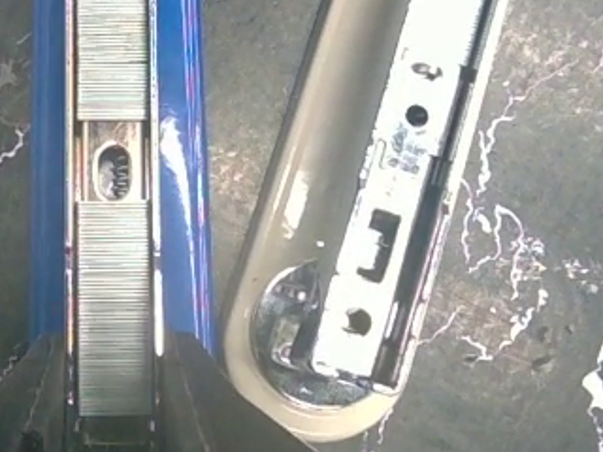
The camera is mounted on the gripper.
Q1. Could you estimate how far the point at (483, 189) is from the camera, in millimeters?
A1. I'd say 178 mm.

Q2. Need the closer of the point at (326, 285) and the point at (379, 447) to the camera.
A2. The point at (326, 285) is the nearer one.

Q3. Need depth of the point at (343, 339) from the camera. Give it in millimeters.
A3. Around 142 mm.

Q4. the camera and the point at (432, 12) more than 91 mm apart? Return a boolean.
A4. true

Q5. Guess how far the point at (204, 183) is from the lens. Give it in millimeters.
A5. 149 mm.

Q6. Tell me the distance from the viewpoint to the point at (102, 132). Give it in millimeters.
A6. Depth: 139 mm.

